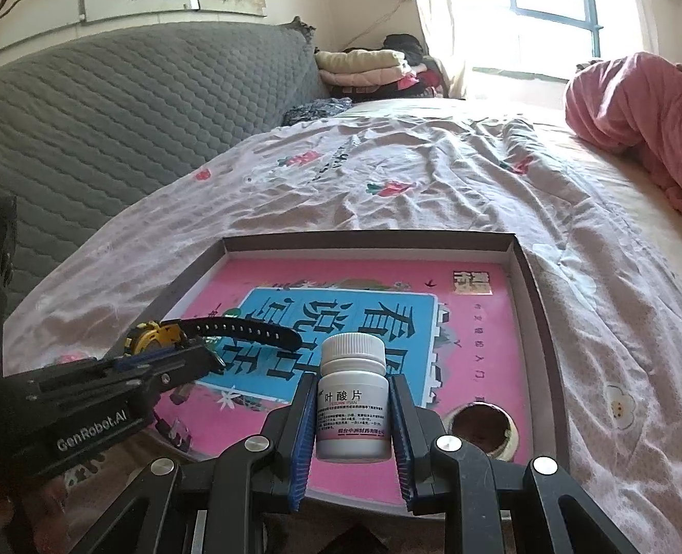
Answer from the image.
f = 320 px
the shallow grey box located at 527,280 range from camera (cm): 20.1
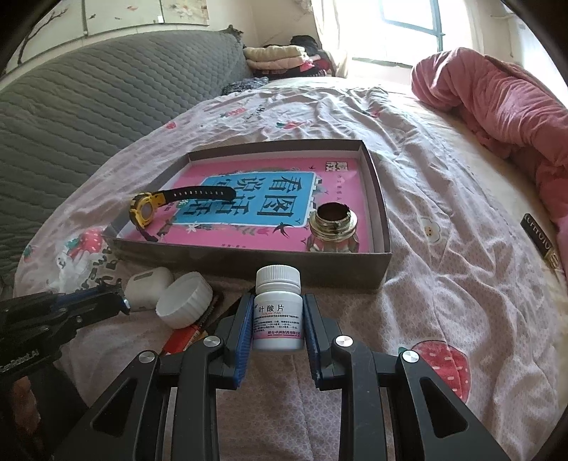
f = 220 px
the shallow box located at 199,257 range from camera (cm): 16.9
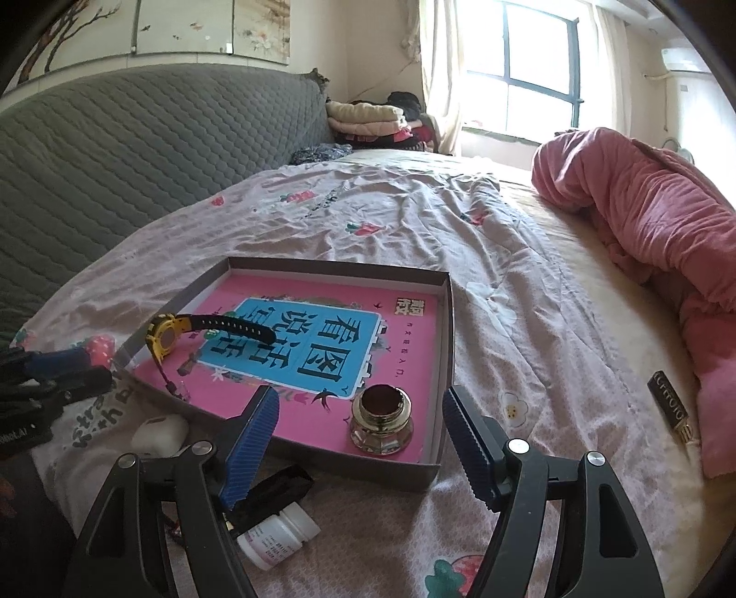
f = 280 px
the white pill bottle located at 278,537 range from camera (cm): 11.7
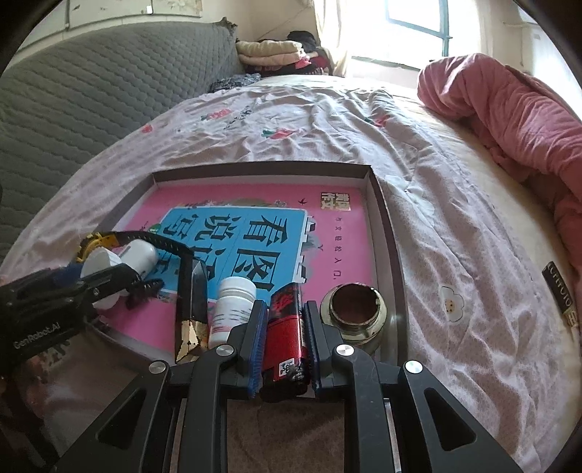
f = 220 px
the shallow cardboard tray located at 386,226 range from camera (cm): 16.6
